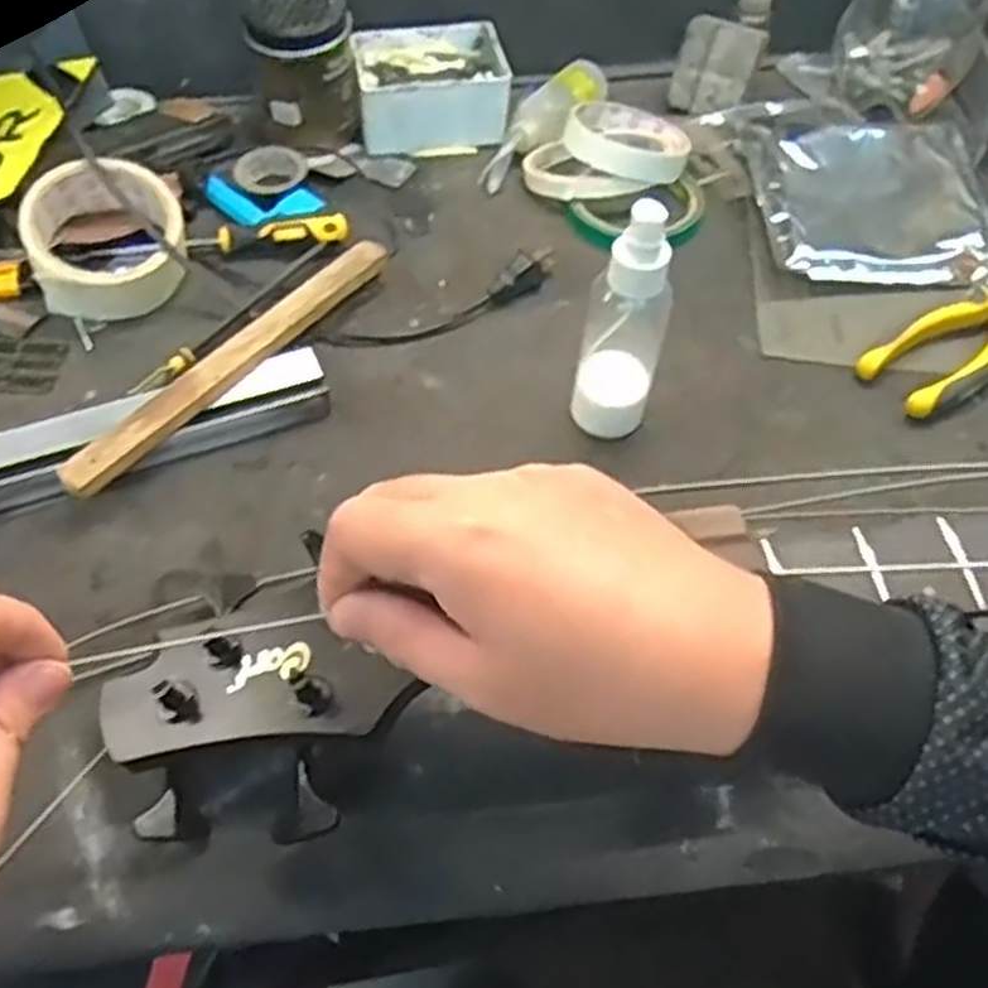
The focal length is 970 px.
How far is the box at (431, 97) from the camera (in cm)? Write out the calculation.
Endpoints: (356, 77), (512, 77)
Actual size ≈ 10.9 cm
Apparent size = 512 - 356 = 156 px
Distance from the camera = focal length × actual size / apparent size = 970 × 10.9 / 156 = 67.8 cm
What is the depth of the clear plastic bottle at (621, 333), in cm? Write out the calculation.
Endpoints: (652, 197), (603, 439)
Actual size ≈ 12.4 cm
Apparent size = √((652 - 603)² + (439 - 197)²) = 247 px
Distance from the camera = focal length × actual size / apparent size = 970 × 12.4 / 247 = 48.7 cm
